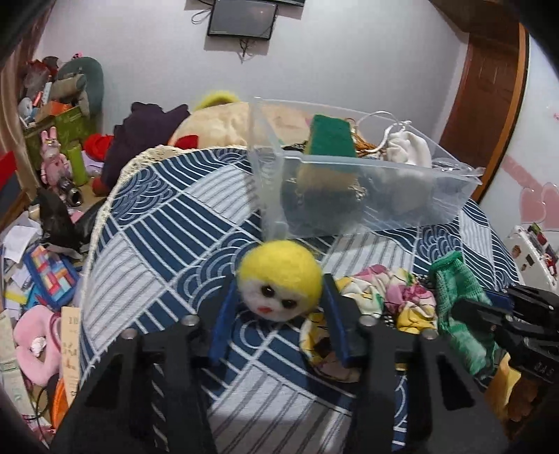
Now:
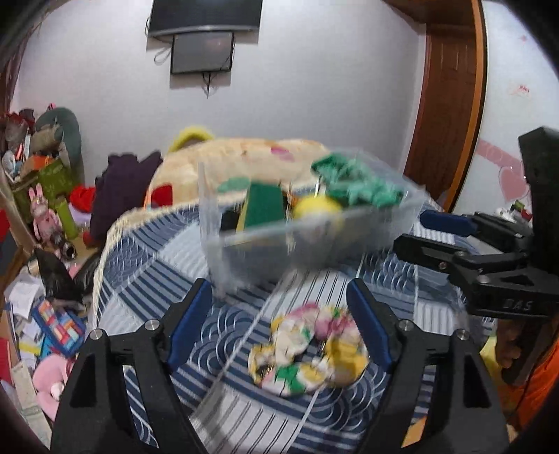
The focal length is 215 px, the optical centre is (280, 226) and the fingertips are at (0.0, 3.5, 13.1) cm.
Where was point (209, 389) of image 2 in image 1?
[241, 371]
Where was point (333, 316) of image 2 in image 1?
[406, 283]
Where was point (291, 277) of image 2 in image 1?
[349, 236]
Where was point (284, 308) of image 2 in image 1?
[343, 269]
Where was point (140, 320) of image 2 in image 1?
[152, 268]
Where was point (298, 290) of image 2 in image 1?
[358, 251]
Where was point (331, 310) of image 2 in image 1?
[405, 275]
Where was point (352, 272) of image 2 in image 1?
[408, 245]
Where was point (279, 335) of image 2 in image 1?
[349, 297]
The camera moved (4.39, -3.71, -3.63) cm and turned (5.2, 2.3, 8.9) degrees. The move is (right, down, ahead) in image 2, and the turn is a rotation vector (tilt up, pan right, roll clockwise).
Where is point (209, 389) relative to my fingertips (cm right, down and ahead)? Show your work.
In image 1: (241, 371)
Lens distortion: too large to triangulate
Depth by eye ≈ 12.6 cm
Right of the camera ≈ -5.6 cm
Down from the camera ≈ 12.9 cm
Offset = (right, down, depth) − fingertips = (-5.6, 12.9, 12.6) − (0.0, 3.5, 13.1) = (-5.6, 9.4, -0.5) cm
Between the fingers? no
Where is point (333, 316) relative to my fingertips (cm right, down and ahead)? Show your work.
In image 1: (406, 283)
Lens distortion: too large to triangulate
Depth by eye ≈ 16.0 cm
Right of the camera ≈ 4.3 cm
Down from the camera ≈ 7.4 cm
Offset = (right, down, depth) − fingertips = (4.3, 7.4, 16.0) − (0.0, 3.5, 13.1) = (4.3, 3.9, 2.9) cm
Between the fingers? no
